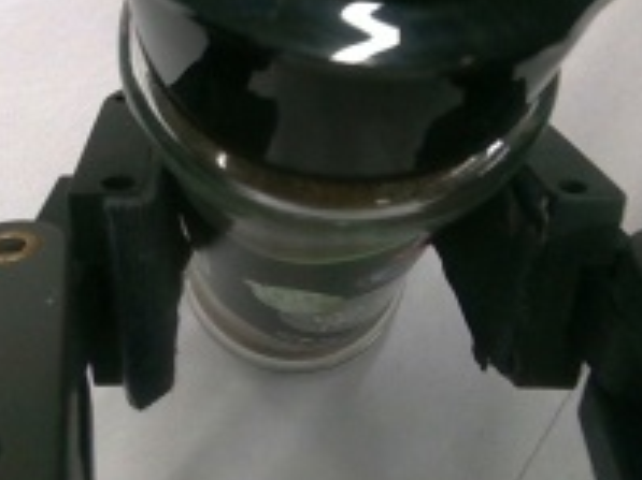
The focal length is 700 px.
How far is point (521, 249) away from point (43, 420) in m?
0.043

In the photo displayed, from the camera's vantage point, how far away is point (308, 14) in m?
0.033

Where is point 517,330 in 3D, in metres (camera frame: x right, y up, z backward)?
(0.018, -0.008, -0.065)

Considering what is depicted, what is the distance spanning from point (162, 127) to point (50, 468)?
0.095 feet

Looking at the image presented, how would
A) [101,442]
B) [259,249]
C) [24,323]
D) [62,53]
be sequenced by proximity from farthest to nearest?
1. [62,53]
2. [101,442]
3. [259,249]
4. [24,323]

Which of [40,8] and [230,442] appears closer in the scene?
[230,442]

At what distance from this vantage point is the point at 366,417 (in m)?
0.129

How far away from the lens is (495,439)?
130 millimetres

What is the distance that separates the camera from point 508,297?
6.6cm

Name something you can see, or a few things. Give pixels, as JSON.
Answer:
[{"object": "small glass jar", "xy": [308, 304]}]

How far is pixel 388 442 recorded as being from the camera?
0.128 meters

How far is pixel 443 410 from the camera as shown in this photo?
0.428 ft

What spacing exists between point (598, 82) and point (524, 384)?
113 millimetres

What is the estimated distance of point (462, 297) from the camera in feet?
0.257

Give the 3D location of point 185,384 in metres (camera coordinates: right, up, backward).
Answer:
(-0.025, -0.026, -0.127)

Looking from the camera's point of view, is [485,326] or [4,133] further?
[4,133]

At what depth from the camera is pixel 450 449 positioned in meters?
0.128
